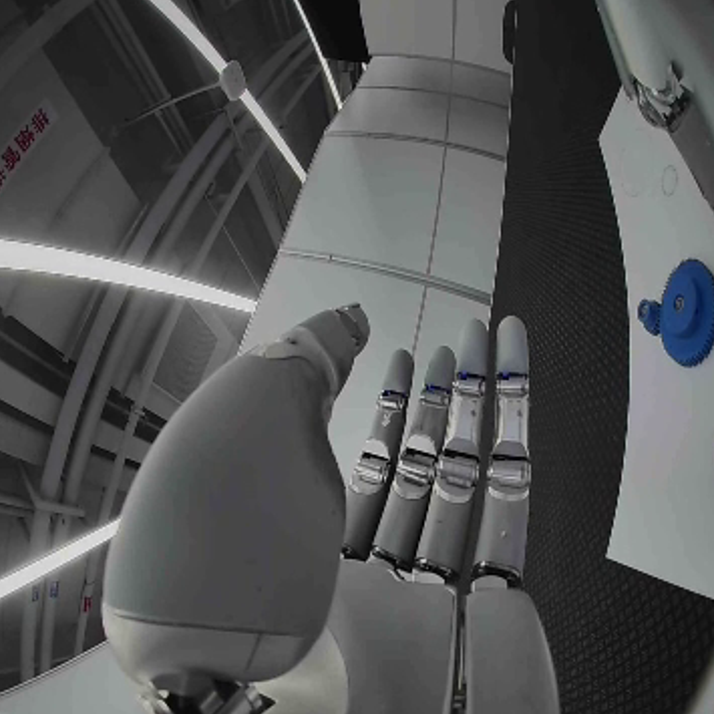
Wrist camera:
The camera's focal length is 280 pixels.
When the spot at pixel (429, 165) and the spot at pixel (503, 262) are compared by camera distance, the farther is the spot at pixel (429, 165).
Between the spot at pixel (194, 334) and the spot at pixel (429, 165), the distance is 2.5 m.
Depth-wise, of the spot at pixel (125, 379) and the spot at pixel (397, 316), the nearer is the spot at pixel (397, 316).
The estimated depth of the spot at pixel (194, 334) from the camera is 2.6 m.
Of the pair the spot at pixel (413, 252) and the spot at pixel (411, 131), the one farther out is the spot at pixel (411, 131).
